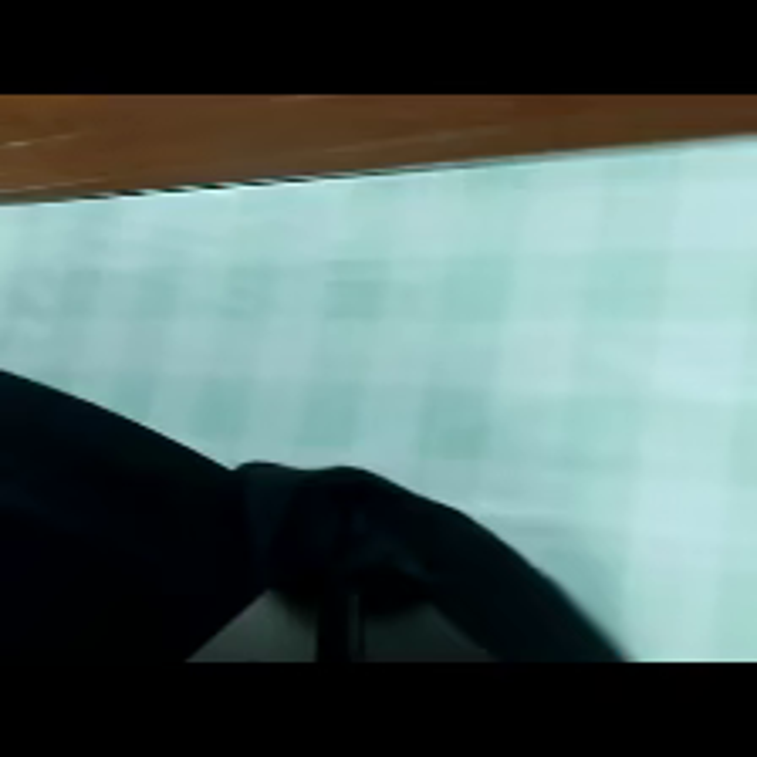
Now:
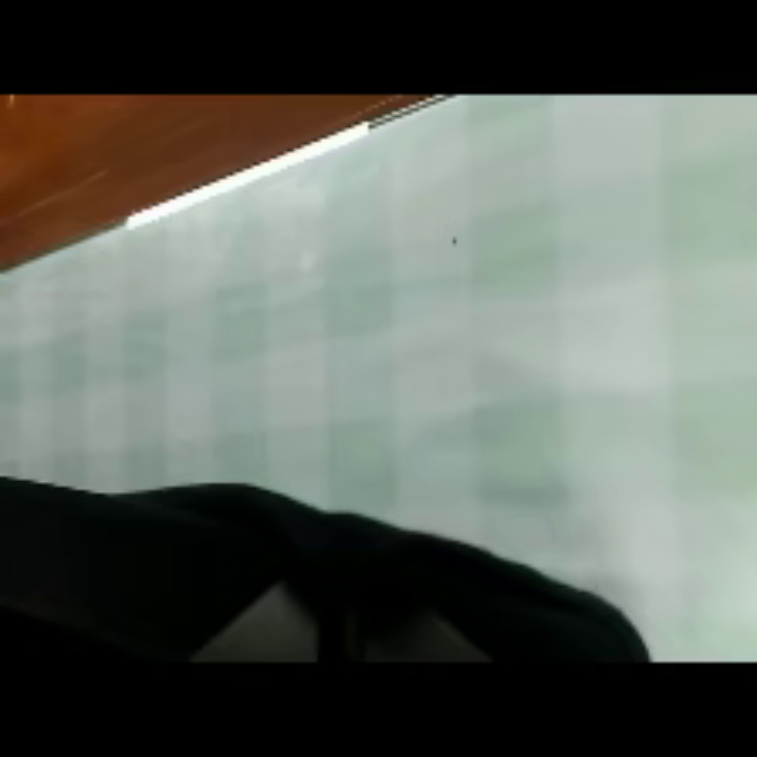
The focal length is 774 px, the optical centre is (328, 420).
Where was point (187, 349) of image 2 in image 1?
[295, 301]
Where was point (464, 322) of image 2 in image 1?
[568, 325]
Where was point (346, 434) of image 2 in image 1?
[444, 395]
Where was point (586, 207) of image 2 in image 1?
[686, 259]
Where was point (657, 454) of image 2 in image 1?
[713, 448]
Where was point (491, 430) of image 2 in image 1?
[578, 411]
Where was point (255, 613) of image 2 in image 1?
on the gripper
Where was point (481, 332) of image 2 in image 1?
[582, 335]
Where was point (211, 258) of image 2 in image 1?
[334, 229]
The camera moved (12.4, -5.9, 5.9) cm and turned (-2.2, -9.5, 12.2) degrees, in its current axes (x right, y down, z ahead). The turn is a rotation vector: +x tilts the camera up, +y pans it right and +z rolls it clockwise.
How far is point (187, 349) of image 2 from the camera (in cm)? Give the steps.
In image 1: (295, 301)
Lens distortion: small
Corrected for the turn = (295, 301) rotated by (2.2, 9.5, -12.2) degrees = (395, 266)
Disparity in x = 395 - 187 = 208 px
Pixels from centre = 395 - 328 = 67 px
Depth = (focal length * move right - pixels from centre * move ahead) / disparity = (774 * 12.4 - 67 * 5.9) / 208 = (9597.6 - 395.3) / 208 = 9202.3 / 208 = 44.2 cm
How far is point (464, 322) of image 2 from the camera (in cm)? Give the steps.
In image 1: (568, 325)
Lens distortion: small
Corrected for the turn = (568, 325) rotated by (2.2, 9.5, -12.2) degrees = (687, 221)
Disparity in x = 687 - 464 = 223 px
Pixels from centre = 687 - 328 = 359 px
Depth = (focal length * move right - pixels from centre * move ahead) / disparity = (774 * 12.4 - 359 * 5.9) / 223 = (9597.6 - 2118.1) / 223 = 7479.5 / 223 = 33.5 cm
